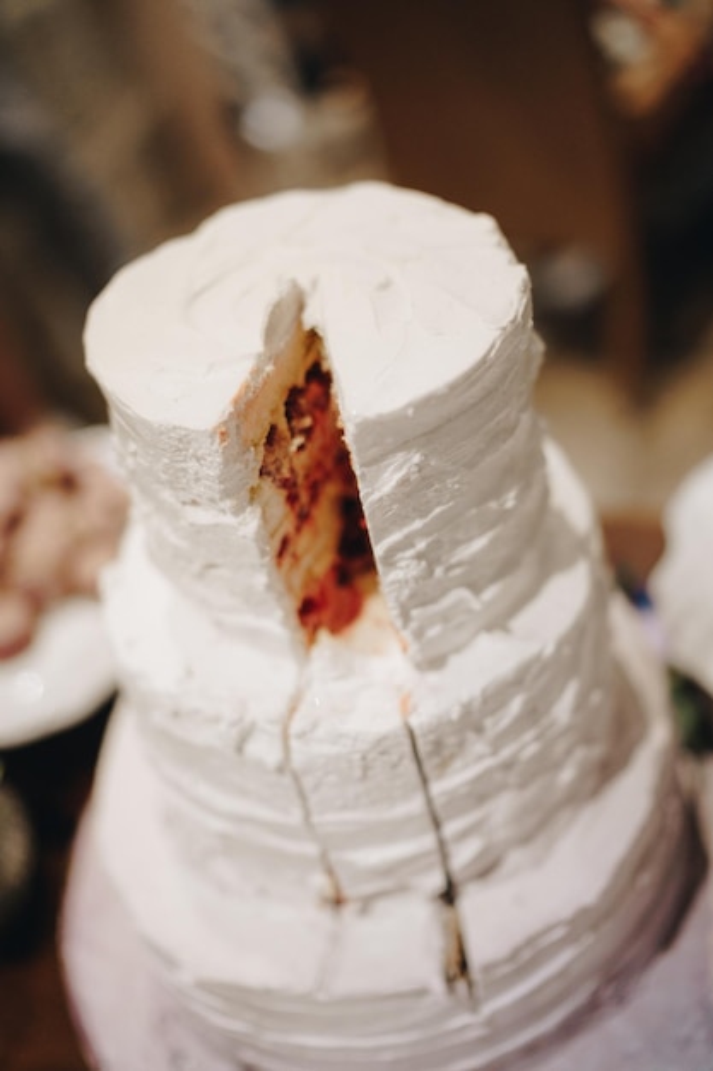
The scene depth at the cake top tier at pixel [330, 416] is 24.4 inches.
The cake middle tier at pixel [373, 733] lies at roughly 23.1 inches from the camera.
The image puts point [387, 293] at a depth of 22.9 inches.
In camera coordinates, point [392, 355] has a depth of 22.0 inches.
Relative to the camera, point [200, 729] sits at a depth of 24.0 inches.
